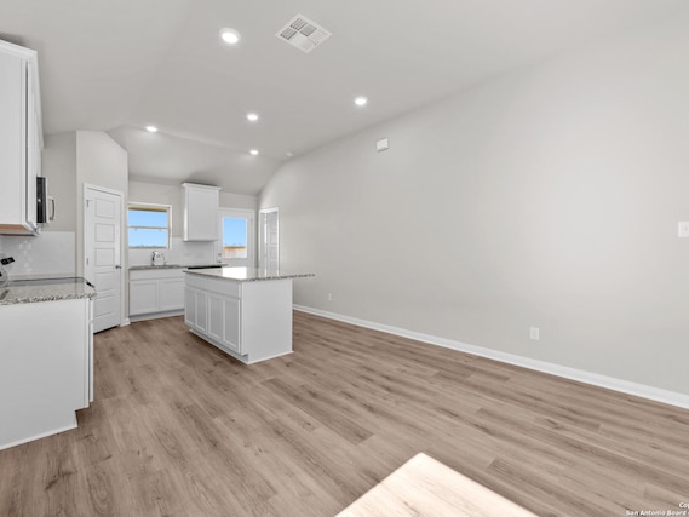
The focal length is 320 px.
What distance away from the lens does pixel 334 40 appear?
9.65 ft

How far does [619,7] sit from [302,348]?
436 cm

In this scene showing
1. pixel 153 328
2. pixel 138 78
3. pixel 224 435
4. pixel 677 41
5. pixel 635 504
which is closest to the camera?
pixel 635 504

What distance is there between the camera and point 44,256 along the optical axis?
405 cm

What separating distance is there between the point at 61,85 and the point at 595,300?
5.37 metres

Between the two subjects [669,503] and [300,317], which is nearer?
[669,503]

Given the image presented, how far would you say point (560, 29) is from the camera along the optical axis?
278cm

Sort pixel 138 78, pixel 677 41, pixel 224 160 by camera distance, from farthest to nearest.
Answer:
1. pixel 224 160
2. pixel 138 78
3. pixel 677 41

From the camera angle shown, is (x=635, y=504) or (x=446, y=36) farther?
(x=446, y=36)

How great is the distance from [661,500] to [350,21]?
3708 millimetres

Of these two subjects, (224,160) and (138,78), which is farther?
(224,160)

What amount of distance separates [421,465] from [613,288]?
2359mm

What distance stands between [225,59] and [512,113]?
3.07 m

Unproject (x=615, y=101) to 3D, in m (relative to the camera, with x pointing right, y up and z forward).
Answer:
(2.38, 1.38, 2.80)

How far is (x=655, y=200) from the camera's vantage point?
2628 mm

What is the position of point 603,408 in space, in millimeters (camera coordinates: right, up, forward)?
(1997, -1157, 2459)

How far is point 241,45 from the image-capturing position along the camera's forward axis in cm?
301

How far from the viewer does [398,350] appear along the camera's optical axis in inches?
153

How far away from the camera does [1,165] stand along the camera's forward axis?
1.99m

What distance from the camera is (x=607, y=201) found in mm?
2853

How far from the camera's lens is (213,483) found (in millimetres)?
1671

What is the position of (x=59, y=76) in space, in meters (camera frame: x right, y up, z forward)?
(-2.53, 1.62, 2.81)

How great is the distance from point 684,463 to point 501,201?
248 cm
